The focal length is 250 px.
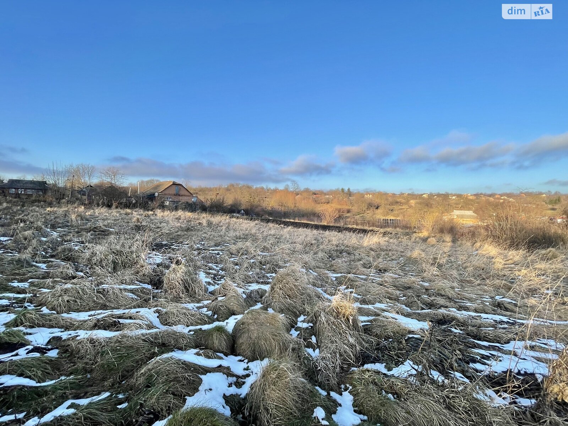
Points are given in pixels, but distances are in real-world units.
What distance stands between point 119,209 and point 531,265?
24.5 metres

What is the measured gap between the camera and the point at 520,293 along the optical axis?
5.89 m

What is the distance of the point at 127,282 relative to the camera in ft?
15.5

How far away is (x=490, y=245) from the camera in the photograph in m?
12.3

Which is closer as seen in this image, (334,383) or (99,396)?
(99,396)

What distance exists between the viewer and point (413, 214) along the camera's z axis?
25156mm

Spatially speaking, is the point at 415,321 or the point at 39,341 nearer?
the point at 39,341

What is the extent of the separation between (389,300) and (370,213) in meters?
36.0

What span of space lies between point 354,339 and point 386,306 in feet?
5.92

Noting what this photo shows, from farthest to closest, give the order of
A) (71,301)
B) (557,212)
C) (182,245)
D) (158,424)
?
1. (557,212)
2. (182,245)
3. (71,301)
4. (158,424)

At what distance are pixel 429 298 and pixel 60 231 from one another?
11.5m

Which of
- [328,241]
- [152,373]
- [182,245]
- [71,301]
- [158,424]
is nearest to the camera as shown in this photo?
[158,424]

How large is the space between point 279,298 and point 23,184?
6243 cm

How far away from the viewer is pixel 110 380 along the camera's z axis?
2381mm

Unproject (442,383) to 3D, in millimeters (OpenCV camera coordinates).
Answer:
(1517, 1636, 2389)

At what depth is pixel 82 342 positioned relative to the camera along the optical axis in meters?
2.81

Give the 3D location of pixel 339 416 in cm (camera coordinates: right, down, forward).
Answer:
(50, 182, 223)

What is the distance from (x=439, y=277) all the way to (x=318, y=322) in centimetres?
506

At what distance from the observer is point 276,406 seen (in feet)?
7.22

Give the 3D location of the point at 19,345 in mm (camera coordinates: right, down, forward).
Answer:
(-2937, 1473, 2773)

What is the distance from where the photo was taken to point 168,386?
2217 mm

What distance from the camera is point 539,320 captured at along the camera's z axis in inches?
158
